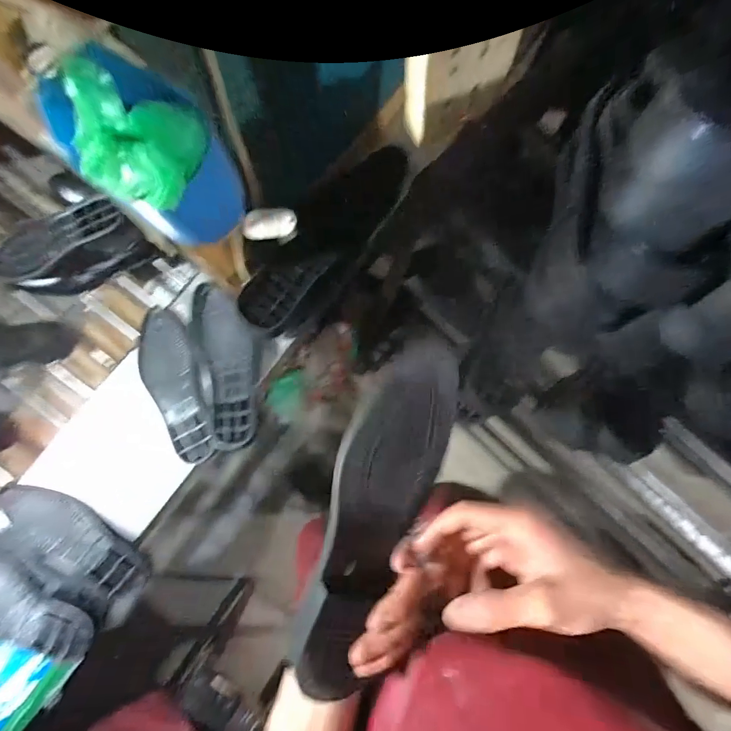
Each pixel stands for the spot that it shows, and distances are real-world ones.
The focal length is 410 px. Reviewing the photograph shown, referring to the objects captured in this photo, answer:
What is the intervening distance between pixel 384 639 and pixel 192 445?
51.1cm

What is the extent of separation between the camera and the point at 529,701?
0.909 ft

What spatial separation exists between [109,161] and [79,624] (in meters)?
0.78

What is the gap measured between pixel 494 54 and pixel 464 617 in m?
0.42

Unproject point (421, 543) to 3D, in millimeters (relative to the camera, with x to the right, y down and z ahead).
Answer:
(46, 147, 338)

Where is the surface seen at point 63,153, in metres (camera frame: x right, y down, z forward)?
(-0.194, -0.136, 0.261)

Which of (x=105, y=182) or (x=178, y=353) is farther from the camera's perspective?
(x=178, y=353)

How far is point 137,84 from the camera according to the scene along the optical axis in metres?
0.27

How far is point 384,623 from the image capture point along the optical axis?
0.32m

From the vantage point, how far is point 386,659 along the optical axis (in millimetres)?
319

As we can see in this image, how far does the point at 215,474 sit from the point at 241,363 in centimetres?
95.5

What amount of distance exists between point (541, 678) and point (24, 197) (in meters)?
1.22

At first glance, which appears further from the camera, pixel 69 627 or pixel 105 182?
pixel 69 627

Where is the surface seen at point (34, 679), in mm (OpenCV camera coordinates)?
(-566, 538, 699)

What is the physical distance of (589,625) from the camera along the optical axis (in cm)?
27.3

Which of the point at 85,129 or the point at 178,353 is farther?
the point at 178,353

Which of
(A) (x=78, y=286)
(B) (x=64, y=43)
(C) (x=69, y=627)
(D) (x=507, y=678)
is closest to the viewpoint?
(B) (x=64, y=43)

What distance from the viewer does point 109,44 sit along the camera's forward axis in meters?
0.25

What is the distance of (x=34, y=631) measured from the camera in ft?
2.26

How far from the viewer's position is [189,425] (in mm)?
726

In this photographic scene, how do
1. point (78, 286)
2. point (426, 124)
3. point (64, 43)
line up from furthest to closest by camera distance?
point (78, 286), point (426, 124), point (64, 43)

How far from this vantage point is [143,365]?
0.75m

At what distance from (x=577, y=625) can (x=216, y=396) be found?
0.61m
